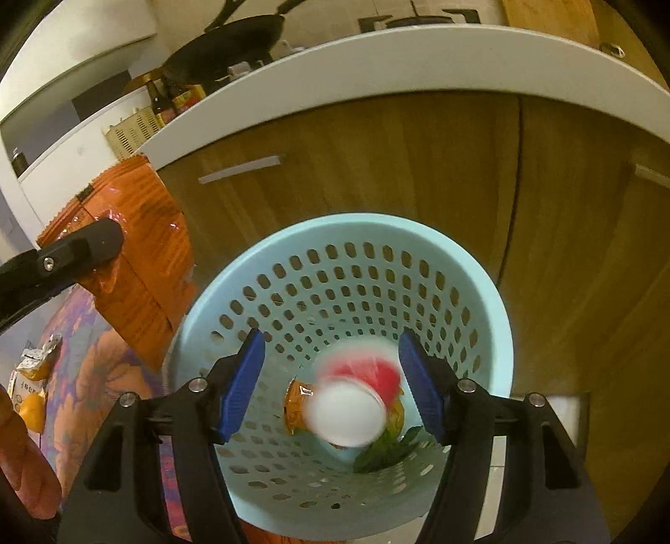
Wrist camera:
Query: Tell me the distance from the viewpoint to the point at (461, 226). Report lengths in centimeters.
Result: 24.1
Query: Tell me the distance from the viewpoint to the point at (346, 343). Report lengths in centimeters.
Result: 36.9
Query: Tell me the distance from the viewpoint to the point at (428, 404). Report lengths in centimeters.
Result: 7.7
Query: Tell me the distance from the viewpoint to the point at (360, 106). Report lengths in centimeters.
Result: 18.2
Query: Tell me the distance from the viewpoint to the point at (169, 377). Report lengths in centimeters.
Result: 16.7
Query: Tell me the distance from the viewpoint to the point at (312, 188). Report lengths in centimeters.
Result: 27.2
